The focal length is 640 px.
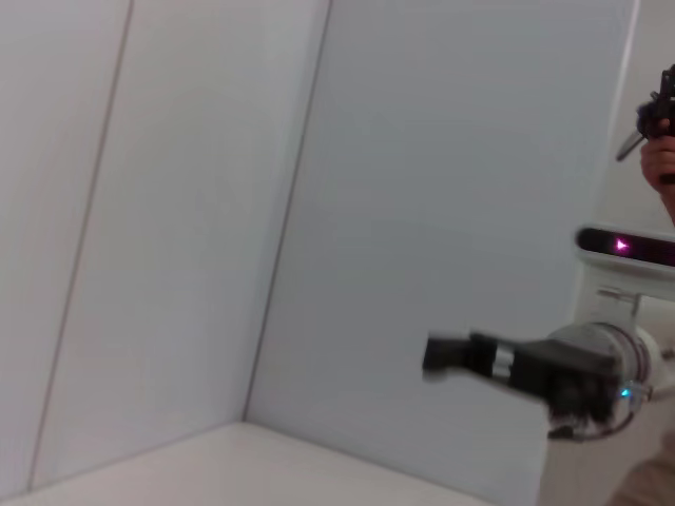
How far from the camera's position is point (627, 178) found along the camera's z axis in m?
1.612

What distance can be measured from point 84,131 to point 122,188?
6.7 centimetres

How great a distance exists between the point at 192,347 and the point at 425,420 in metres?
0.308

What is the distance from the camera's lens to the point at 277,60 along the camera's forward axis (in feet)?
2.604

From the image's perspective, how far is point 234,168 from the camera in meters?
0.745

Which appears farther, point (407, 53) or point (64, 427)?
point (407, 53)

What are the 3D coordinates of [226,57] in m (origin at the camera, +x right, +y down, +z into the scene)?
(-0.111, -0.213, 0.692)

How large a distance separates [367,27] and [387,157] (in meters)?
0.181

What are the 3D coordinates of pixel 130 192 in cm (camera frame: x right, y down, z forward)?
(-18.1, -5.8, 58.5)

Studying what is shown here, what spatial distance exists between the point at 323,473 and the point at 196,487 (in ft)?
0.571

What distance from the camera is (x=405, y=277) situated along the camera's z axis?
2.737 ft

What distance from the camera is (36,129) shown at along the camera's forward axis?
47.9 cm

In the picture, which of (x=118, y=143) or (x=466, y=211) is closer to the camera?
(x=118, y=143)

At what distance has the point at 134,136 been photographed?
1.898 feet

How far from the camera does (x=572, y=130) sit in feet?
2.590

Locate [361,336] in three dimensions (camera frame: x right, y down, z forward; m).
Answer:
(0.041, 0.107, 0.846)

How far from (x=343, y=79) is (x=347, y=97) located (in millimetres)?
26

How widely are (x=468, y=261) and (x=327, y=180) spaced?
0.219m

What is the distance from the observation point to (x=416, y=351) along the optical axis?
82.3 centimetres

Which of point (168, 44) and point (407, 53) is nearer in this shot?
point (168, 44)

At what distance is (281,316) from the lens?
881 millimetres
